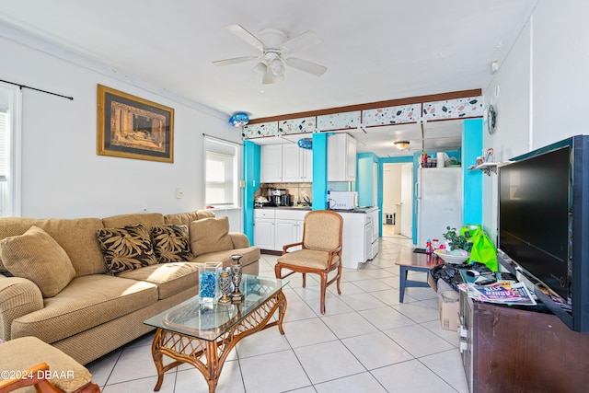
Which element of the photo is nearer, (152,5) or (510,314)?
(510,314)

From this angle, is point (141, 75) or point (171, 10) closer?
point (171, 10)

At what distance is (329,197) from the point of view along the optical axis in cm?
461

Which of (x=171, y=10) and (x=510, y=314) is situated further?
(x=171, y=10)

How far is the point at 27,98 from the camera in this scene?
2389 mm

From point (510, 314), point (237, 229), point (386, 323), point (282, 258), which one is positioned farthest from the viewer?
point (237, 229)

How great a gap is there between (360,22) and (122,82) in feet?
8.65

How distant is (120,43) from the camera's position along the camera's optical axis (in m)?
2.49

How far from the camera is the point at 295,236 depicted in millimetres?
4914

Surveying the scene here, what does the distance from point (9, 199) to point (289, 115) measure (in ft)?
11.9

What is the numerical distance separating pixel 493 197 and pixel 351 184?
2507 millimetres

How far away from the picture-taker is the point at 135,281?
2.26 meters

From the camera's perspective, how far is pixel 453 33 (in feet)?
7.45

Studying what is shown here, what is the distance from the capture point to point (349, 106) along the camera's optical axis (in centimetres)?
427

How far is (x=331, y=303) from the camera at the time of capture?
9.68 feet

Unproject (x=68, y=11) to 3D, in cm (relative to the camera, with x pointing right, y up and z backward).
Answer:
(-166, 136, -205)

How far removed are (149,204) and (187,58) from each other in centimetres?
179

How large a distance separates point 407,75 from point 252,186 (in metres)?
3.23

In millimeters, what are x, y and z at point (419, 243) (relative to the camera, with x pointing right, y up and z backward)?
(2114, -796, -4727)

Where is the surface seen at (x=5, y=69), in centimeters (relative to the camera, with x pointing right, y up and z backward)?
(-234, 103, -226)

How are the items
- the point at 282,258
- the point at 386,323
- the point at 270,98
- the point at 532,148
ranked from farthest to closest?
the point at 270,98
the point at 282,258
the point at 386,323
the point at 532,148

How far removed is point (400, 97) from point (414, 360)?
320 centimetres

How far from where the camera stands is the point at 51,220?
7.78 ft
